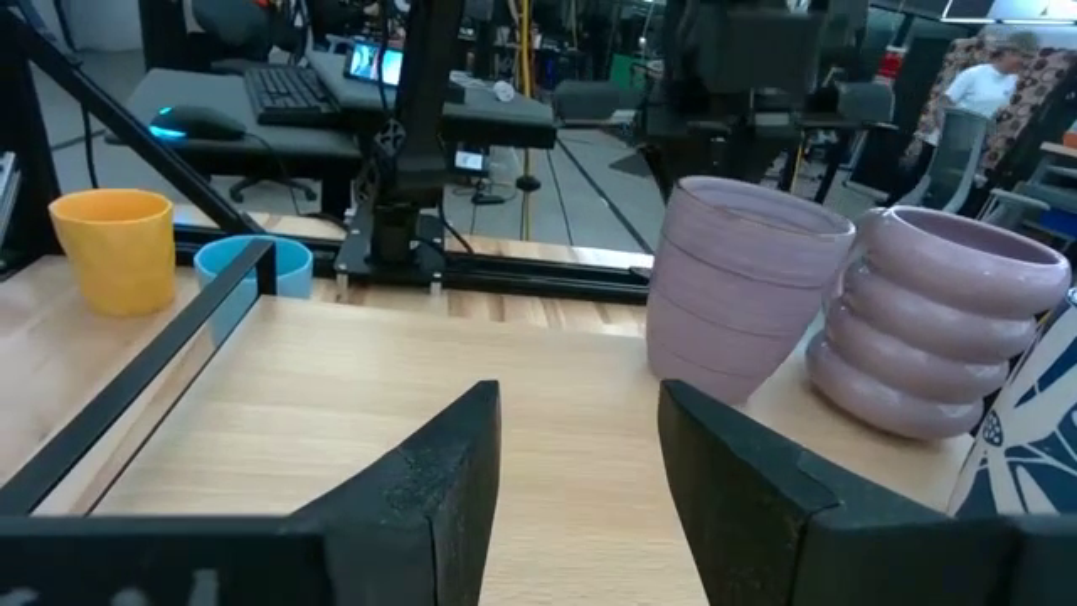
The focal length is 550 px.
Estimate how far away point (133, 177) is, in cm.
67.0
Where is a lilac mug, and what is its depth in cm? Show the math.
Position in the image: (739, 288)
Edge pixels: (653, 264), (812, 317)
Apparent span = sqrt((812 - 653)**2 + (317 - 264)**2) = 168 px
True span ~ 8.0 cm
Depth = focal length * true span / apparent span = 550 * 8.0 / 168 = 26.2 cm
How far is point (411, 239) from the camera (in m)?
0.666
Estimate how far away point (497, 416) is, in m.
0.091
